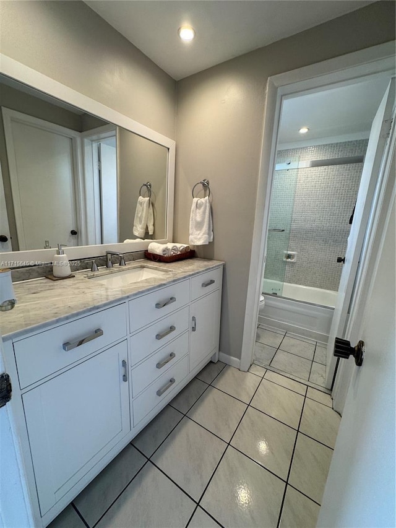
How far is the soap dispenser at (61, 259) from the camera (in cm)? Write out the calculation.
Endpoints: (59, 244), (59, 278)
Real size ≈ 19.3 cm
Size in the image = 278 - 244 = 34 px
Focal length ≈ 210 px
Depth = focal length × real size / size in the image = 210 × 19.3 / 34 = 119.2 cm
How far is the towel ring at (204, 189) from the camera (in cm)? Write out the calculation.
Endpoints: (204, 179), (204, 197)
Real size ≈ 15.1 cm
Size in the image = 197 - 179 = 18 px
Depth = focal length × real size / size in the image = 210 × 15.1 / 18 = 176.2 cm
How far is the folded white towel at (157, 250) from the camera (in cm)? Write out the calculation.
Endpoints: (147, 246), (171, 250)
Real size ≈ 18.7 cm
Size in the image = √((171 - 147)² + (250 - 246)²) = 24 px
Depth = focal length × real size / size in the image = 210 × 18.7 / 24 = 163.6 cm
